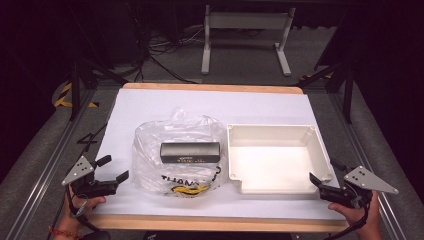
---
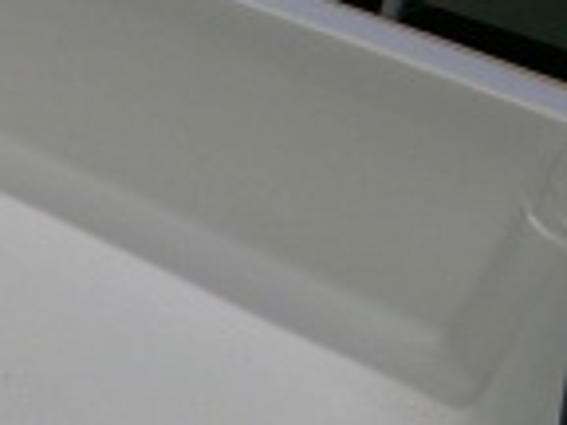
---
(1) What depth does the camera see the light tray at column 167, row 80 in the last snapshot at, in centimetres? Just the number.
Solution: 27.7
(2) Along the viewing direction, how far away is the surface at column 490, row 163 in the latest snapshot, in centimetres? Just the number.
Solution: 24.7
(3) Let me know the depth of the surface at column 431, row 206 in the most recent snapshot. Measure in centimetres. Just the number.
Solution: 25.9
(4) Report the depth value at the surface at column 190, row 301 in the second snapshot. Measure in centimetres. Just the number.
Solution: 26.4
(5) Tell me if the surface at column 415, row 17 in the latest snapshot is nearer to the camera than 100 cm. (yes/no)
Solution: No
